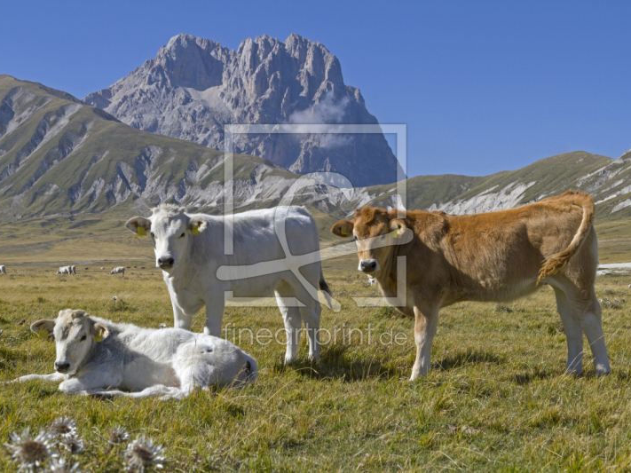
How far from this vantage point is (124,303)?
16039 mm

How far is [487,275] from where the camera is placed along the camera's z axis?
285 inches

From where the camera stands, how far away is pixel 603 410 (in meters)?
5.20

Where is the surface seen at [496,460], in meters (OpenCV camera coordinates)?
(1.59, 1.97, 4.09)

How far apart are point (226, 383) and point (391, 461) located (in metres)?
2.58

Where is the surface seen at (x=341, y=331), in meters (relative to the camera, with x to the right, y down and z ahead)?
(0.61, 2.25, 10.96)

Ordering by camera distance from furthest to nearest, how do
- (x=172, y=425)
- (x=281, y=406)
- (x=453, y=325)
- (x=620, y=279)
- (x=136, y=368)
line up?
(x=620, y=279) → (x=453, y=325) → (x=136, y=368) → (x=281, y=406) → (x=172, y=425)

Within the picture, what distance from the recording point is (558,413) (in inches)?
199

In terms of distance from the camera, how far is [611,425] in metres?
4.91

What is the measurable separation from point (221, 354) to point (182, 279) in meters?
2.03

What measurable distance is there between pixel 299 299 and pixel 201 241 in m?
2.37

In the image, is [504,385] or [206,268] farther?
[206,268]

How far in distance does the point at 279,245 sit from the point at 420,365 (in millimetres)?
3555

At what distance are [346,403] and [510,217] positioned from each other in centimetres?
410

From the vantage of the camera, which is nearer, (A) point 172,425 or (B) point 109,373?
(A) point 172,425

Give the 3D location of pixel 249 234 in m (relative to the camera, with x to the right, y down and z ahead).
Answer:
(-1.24, -0.03, 8.75)

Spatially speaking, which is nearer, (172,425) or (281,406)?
(172,425)

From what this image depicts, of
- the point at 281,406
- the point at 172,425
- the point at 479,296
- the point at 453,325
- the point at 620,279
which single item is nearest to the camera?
the point at 172,425

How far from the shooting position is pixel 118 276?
162 feet

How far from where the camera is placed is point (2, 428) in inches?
161

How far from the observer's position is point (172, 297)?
7.86 metres

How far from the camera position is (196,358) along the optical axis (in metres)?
5.93

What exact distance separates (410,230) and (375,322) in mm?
4796
